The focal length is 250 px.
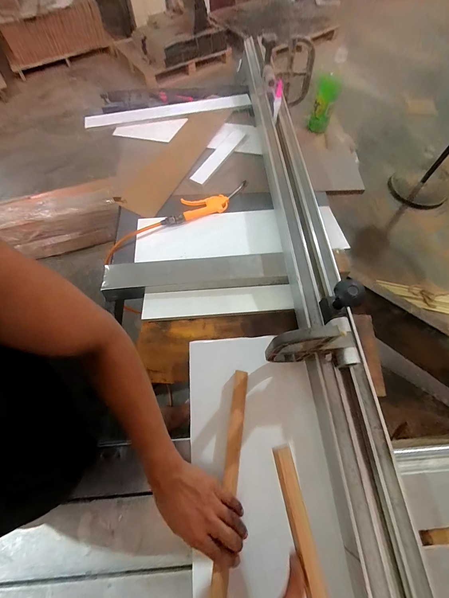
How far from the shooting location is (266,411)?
0.470 meters

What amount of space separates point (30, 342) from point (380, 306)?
46.43 inches

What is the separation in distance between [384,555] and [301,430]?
0.603 feet

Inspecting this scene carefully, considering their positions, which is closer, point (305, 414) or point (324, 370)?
point (324, 370)

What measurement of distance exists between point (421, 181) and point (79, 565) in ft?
7.966

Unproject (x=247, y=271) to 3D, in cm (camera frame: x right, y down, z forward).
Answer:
(5.5, -6.6, 59.0)

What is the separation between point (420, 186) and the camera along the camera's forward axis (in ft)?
5.709

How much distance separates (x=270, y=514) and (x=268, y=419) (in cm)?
13.9

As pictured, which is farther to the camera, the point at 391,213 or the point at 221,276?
the point at 391,213

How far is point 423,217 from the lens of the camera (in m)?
1.711

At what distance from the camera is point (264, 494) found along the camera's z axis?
0.414 metres

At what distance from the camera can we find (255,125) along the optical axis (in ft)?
2.755

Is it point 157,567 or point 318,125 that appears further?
point 318,125

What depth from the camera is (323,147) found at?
2.781 feet

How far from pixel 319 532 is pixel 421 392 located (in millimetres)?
1187

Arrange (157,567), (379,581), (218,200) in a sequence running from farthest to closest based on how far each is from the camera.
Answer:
(218,200)
(157,567)
(379,581)

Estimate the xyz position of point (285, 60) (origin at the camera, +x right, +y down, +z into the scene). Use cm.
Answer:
(18.1, -71.1, 73.7)

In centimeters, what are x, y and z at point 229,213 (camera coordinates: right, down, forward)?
(1.4, -24.2, 69.7)

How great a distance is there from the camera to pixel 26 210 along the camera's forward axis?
1369mm

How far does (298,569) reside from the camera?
29.6 centimetres

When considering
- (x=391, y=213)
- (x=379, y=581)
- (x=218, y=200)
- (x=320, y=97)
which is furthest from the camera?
(x=391, y=213)

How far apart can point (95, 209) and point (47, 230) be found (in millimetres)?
299

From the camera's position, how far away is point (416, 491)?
41.1 cm
